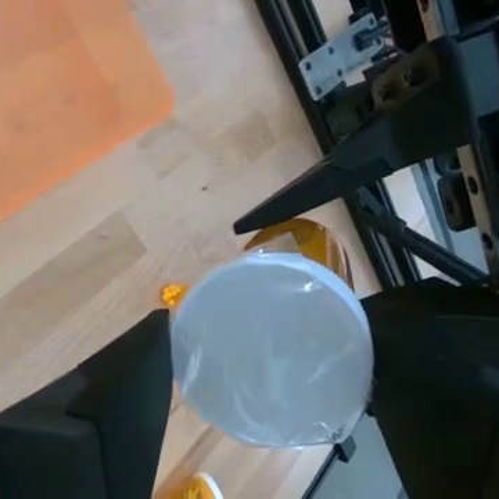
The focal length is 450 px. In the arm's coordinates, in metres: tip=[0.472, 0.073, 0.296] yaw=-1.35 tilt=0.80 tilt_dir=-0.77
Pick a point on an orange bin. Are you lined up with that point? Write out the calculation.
Orange bin: pixel (13, 83)
Where the gripper would land if it went straight down: (269, 331)
Offset right in the picture ≈ 0.016 m (measured parallel to the ground, though from here the point appears left of the landing spot)
Offset up in the picture ≈ 0.166 m
Picture right, in the arm's axes = (cos(yaw), sin(yaw)) = (cos(-1.35), sin(-1.35)) = (0.219, -0.976)
Picture up, in the arm's axes = (-sin(yaw), cos(yaw)) = (0.976, 0.219)
Move = offset right * picture right + offset up * picture up = 0.016 * (0.219, -0.976) + 0.166 * (0.976, 0.219) = (0.166, 0.021) m
Target = tip + move = (0.472, 0.073) + (0.166, 0.021) = (0.638, 0.094) m
Length of the move = sqrt(0.166^2 + 0.021^2) = 0.167 m
Lined up (within 0.02 m)? 0.167 >= 0.02, so no
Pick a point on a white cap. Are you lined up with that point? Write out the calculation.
White cap: pixel (272, 340)
Where the gripper would land if it went straight down: (269, 331)
Offset right in the picture ≈ -0.011 m
Offset up in the picture ≈ -0.001 m
Picture right, in the arm's axes = (cos(yaw), sin(yaw)) = (cos(-1.35), sin(-1.35)) = (0.219, -0.976)
Picture up, in the arm's axes = (-sin(yaw), cos(yaw)) = (0.976, 0.219)
Move = offset right * picture right + offset up * picture up = -0.011 * (0.219, -0.976) + (-0.001) * (0.976, 0.219) = (-0.003, 0.011) m
Target = tip + move = (0.472, 0.073) + (-0.003, 0.011) = (0.469, 0.084) m
Length of the move = sqrt((-0.003)^2 + 0.011^2) = 0.011 m
Lined up (within 0.02 m)? 0.011 < 0.02, so yes
